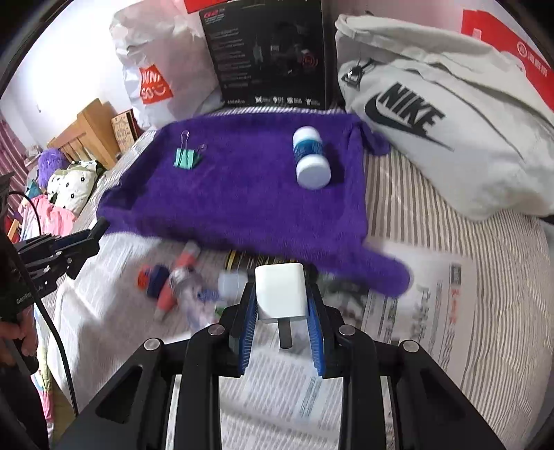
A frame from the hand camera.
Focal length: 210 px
Prompt: Could you work out the distance between the clip at (187, 158) and the towel at (242, 194)?
Response: 12.0 cm

Prompt: Where along the depth axis is the white plug adapter at (281, 293), counting from the camera?
Response: 10.2 cm

Prompt: i need the depth for the spot at pixel (357, 337)
Response: 7.0 cm

Prompt: For the towel at (242, 194) and the clip at (187, 158), whose distance to the camera is larger?
Response: the clip

Prompt: what depth is the spot at pixel (190, 295) at
Response: 15.4 cm

Prompt: How far is the white plug adapter at (281, 293) from the bottle at (310, 159)?
Response: 15.1 cm

Prompt: camera-to-spot at pixel (164, 113) minus camera-to-spot at pixel (299, 343)?
Response: 18.1 cm

Prompt: Ranking the spot at pixel (399, 116) and the spot at pixel (427, 102) by distance from the camera, which comes out farther?
Response: the spot at pixel (399, 116)

